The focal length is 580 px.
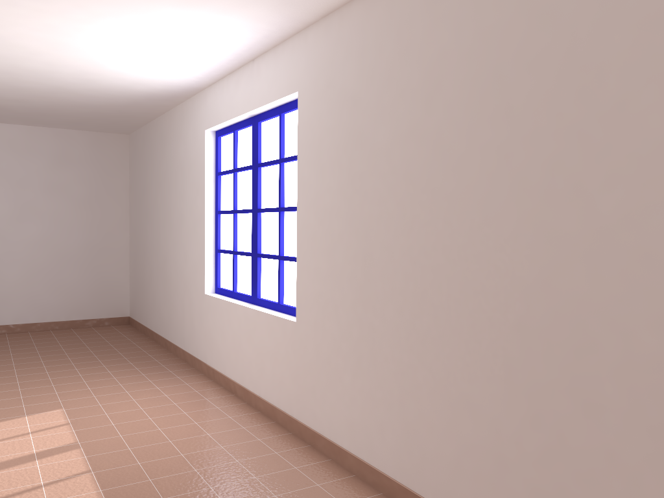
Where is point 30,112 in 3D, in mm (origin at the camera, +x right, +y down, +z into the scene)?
(-3208, -1454, 6125)

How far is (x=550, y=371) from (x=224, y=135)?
12.1 feet

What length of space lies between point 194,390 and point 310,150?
89.6 inches

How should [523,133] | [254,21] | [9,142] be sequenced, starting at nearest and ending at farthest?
[523,133], [254,21], [9,142]

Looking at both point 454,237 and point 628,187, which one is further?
point 454,237

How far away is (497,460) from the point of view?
86.8 inches

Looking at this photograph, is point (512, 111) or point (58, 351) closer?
point (512, 111)

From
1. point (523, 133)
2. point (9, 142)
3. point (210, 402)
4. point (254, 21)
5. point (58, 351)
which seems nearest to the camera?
point (523, 133)

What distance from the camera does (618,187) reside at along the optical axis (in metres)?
1.77

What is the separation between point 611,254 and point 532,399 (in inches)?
23.9

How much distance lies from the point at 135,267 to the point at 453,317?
5750 millimetres

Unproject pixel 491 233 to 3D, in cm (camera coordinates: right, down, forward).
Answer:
(62, -6, 222)

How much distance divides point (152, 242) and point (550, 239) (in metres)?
5.38

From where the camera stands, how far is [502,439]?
218 cm

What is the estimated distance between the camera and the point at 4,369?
17.0 ft

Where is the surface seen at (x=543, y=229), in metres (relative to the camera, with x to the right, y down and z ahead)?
(0.74, -0.07, 2.01)

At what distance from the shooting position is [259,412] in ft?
13.3

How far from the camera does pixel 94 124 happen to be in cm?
684

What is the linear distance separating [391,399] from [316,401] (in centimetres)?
76

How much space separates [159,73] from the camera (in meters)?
4.51

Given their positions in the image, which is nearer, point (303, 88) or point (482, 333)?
point (482, 333)

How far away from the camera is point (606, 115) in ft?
5.93

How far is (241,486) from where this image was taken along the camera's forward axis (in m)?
2.89
